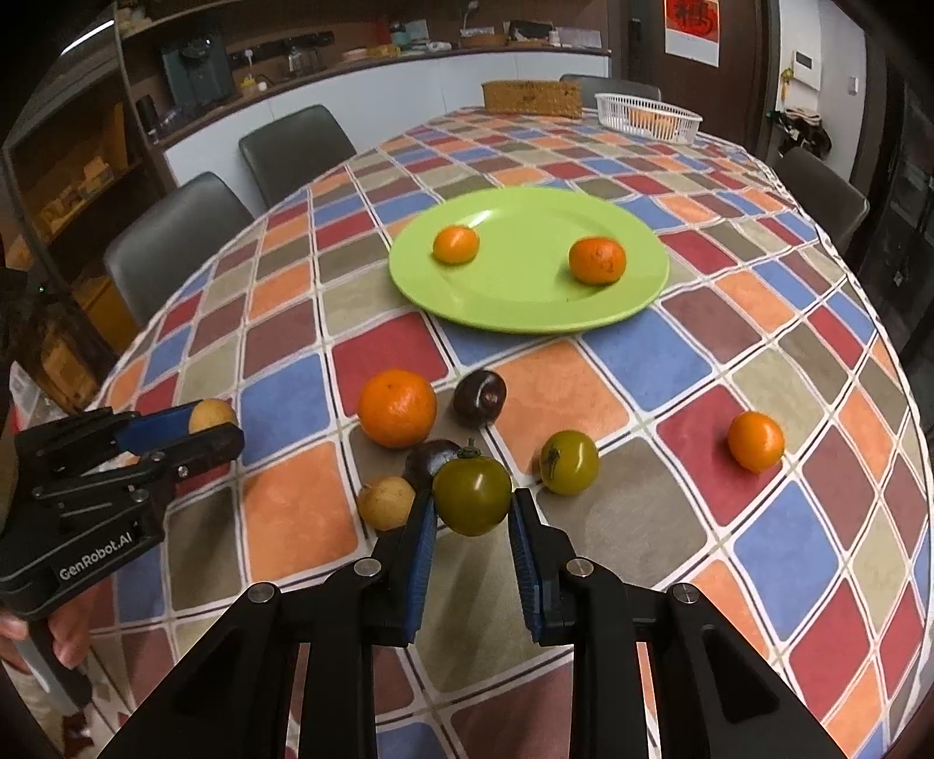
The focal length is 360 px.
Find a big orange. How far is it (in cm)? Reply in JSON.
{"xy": [397, 407], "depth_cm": 16.4}
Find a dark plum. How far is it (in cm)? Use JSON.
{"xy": [479, 396], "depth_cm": 17.5}
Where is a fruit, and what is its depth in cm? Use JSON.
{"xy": [213, 413], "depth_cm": 13.7}
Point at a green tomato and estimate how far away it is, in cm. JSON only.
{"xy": [471, 495], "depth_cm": 10.9}
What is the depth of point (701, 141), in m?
0.59
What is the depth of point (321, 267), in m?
0.31
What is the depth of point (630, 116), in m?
0.54
